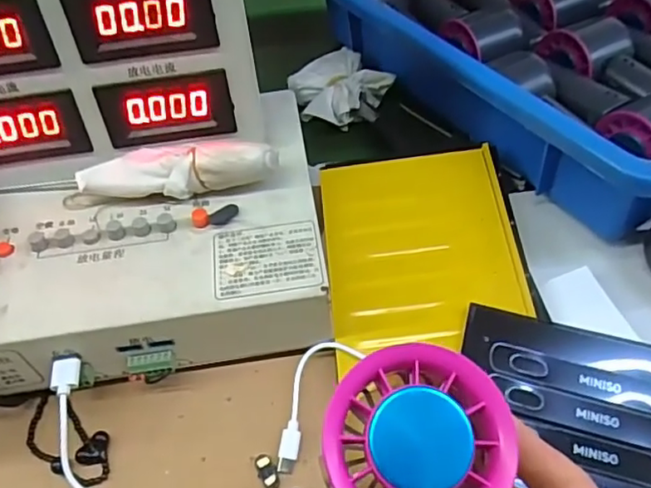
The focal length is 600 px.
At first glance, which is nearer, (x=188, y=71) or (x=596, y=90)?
(x=188, y=71)

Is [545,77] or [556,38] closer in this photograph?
[545,77]

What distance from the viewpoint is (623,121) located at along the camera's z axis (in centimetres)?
39.8

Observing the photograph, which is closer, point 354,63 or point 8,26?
point 8,26

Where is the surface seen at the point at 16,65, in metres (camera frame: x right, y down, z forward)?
(-0.175, -0.101, 0.337)

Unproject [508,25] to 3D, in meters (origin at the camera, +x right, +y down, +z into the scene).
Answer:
(0.149, -0.179, 0.486)

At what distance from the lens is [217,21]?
335 mm

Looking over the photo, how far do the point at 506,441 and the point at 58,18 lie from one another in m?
0.306

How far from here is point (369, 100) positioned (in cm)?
50.8

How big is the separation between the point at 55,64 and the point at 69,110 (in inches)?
1.16

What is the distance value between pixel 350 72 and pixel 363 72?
0.011 meters

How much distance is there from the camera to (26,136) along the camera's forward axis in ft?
1.190

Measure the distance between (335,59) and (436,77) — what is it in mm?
111

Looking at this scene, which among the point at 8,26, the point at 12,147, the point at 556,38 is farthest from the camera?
the point at 556,38

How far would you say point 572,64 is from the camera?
1.510 feet

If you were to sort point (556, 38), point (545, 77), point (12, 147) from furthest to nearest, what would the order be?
point (556, 38), point (545, 77), point (12, 147)

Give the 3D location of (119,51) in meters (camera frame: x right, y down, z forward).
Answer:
(-0.117, -0.110, 0.339)

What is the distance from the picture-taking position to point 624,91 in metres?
0.433

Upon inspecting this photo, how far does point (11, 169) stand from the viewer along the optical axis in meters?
0.374

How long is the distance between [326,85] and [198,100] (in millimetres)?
170

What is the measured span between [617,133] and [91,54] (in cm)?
33.5

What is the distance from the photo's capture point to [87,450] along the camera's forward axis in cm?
32.9

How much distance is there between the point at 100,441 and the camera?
33.5 centimetres
